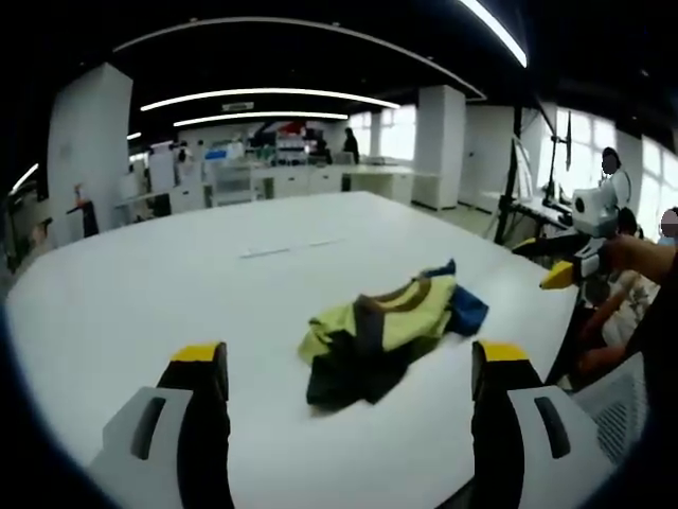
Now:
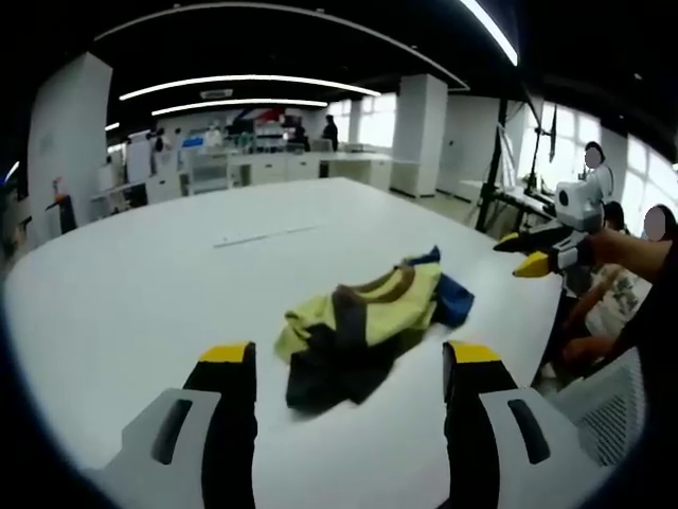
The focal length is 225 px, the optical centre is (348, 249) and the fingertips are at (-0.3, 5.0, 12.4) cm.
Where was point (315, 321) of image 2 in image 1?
[336, 328]
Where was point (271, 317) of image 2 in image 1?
[295, 324]
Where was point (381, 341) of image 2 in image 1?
[397, 348]
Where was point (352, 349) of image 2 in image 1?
[369, 353]
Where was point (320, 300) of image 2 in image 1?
[342, 308]
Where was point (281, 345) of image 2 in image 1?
[303, 348]
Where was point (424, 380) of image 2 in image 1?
[437, 383]
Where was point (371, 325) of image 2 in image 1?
[388, 332]
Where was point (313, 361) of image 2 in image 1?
[333, 363]
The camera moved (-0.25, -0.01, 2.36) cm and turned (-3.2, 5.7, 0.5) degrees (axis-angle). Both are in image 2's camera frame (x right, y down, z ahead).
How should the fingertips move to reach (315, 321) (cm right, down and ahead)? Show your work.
In image 1: (336, 328)
Lens distortion: small
Without the rotation = (336, 328) rotated by (3.2, -5.7, -0.5) degrees = (314, 315)
Parallax in y = 315 − 321 = -6 px, too small to triangulate
Depth by eye ≈ 24.4 cm
Right of the camera ≈ -3.7 cm
Down from the camera ≈ 8.1 cm
From the fingertips = (right, down, depth) − fingertips = (-3.7, 8.1, 24.4) − (-0.3, 5.0, 12.4) = (-3.4, 3.1, 12.0) cm
If I closed now, would that point be between the fingertips? no
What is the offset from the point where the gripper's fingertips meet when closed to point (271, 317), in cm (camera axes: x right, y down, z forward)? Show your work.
In image 1: (295, 324)
Lens distortion: small
Without the rotation = (295, 324) rotated by (3.2, -5.7, -0.5) degrees = (272, 313)
Parallax in y = 313 − 317 = -4 px, too small to triangulate
Depth by eye ≈ 28.9 cm
Right of the camera ≈ -10.6 cm
Down from the camera ≈ 9.4 cm
From the fingertips = (right, down, depth) − fingertips = (-10.6, 9.4, 28.9) − (-0.3, 5.0, 12.4) = (-10.3, 4.4, 16.5) cm
If I closed now, would that point be between the fingertips? no
